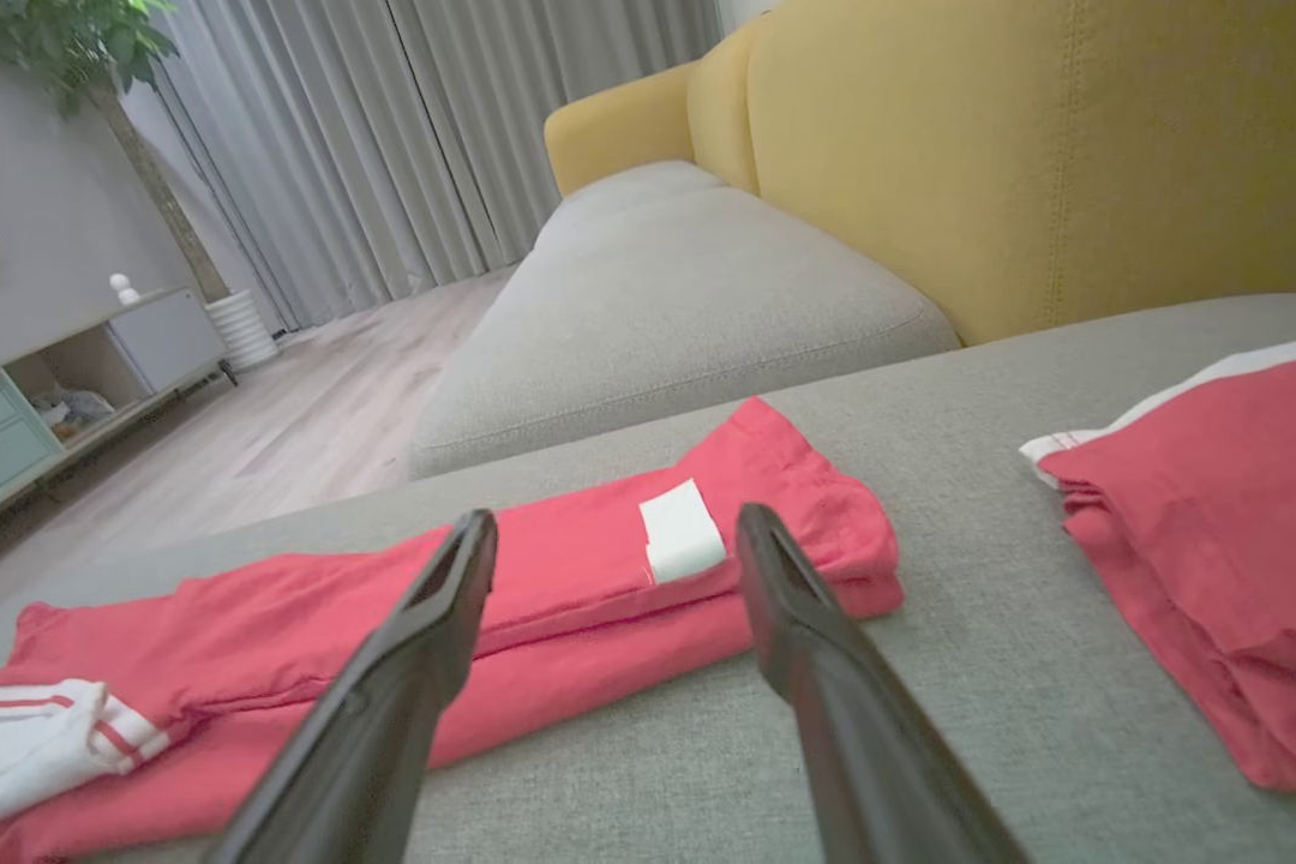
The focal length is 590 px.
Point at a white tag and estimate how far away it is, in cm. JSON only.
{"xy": [684, 550], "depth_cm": 20.1}
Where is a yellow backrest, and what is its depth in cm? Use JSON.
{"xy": [1084, 157], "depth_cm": 40.1}
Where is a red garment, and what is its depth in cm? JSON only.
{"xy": [220, 655], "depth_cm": 24.4}
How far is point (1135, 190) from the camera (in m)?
0.399
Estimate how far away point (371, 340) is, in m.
2.815
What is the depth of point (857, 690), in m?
0.071
